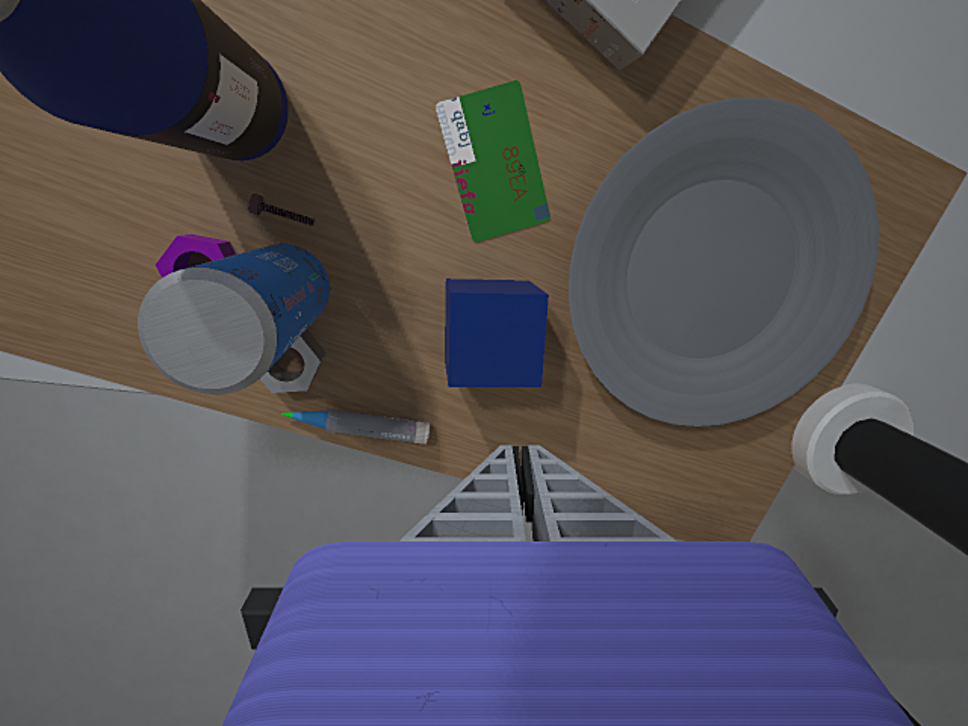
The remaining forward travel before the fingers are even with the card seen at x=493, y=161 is 22.3 cm.
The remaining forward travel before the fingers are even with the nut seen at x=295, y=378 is 17.5 cm.
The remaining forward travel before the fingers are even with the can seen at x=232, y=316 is 7.0 cm.
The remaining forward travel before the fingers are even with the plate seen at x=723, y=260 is 23.1 cm.
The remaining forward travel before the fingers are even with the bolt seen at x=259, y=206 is 19.6 cm.
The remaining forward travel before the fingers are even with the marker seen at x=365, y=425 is 17.9 cm.
